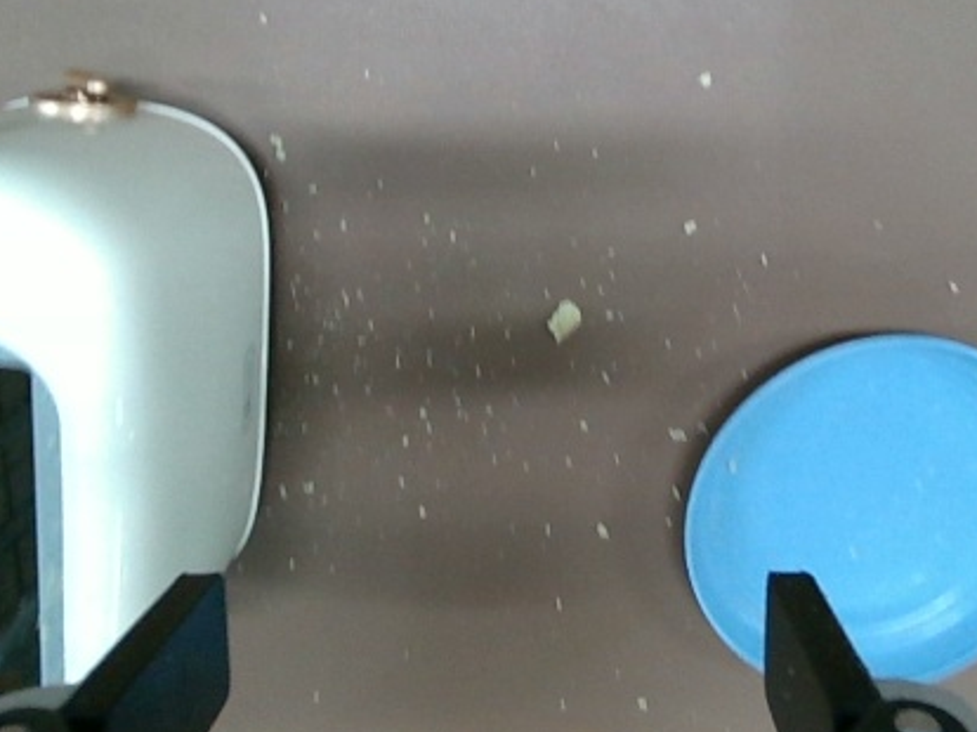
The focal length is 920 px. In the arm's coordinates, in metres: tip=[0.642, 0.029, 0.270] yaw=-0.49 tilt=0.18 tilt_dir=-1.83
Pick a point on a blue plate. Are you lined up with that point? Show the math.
Blue plate: at (897, 471)
Where the gripper would land: (510, 228)
Gap right in the picture ≈ 0.195 m
Gap up in the picture ≈ -0.133 m
Picture right, in the arm's axes = (cos(yaw), sin(yaw)) = (cos(-0.49), sin(-0.49)) = (0.882, -0.471)
Picture up, in the arm's axes = (-sin(yaw), cos(yaw)) = (0.471, 0.882)
Move = gap right × picture right + gap up × picture up = 0.195 × (0.882, -0.471) + (-0.133) × (0.471, 0.882) = (0.109, -0.209) m
New position = tip + move = (0.642, 0.029) + (0.109, -0.209) = (0.751, -0.180) m
Distance to move = √(0.109² + (-0.209)²) = 0.236 m
Lined up (within 0.02 m)? 0.236 ≥ 0.02, so no
